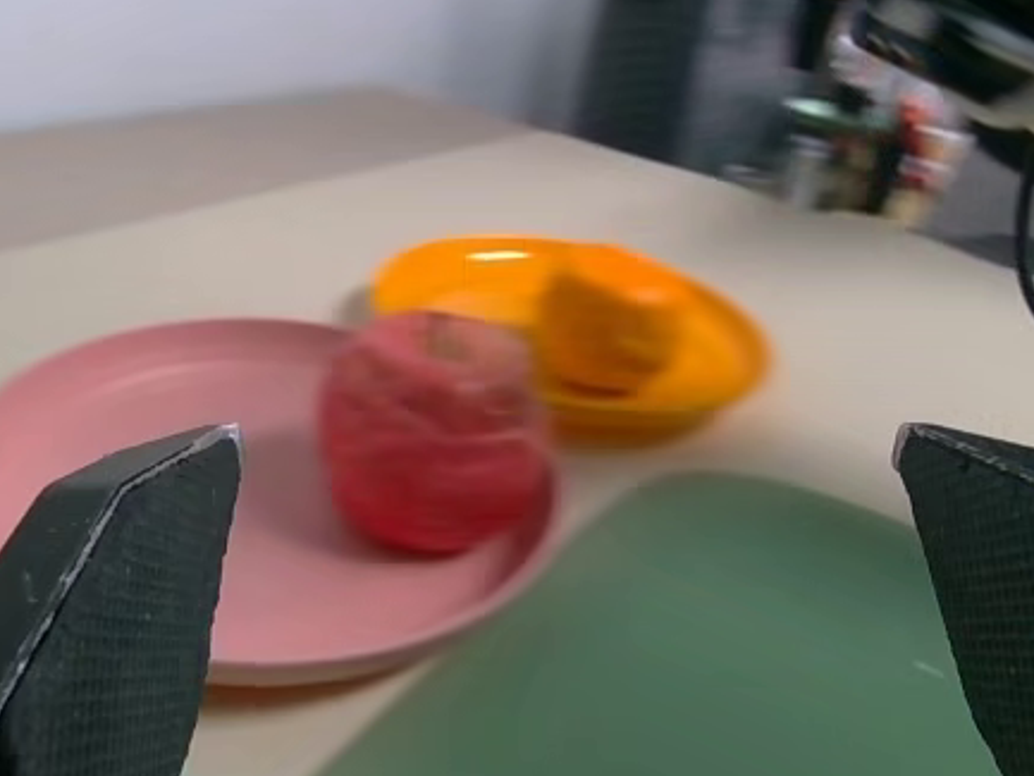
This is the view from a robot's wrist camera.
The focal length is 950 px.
Prompt: relative to the camera, is the fruit at (433, 426) farther or closer than the yellow plate at (493, 278)?
Response: closer

Prompt: Is the fruit at (433, 426) under 94 millimetres across? Return a boolean.
Response: true

Prompt: Is the yellow plate at (493, 278) down or up from the fruit at (433, 426), going by the image?
Response: up

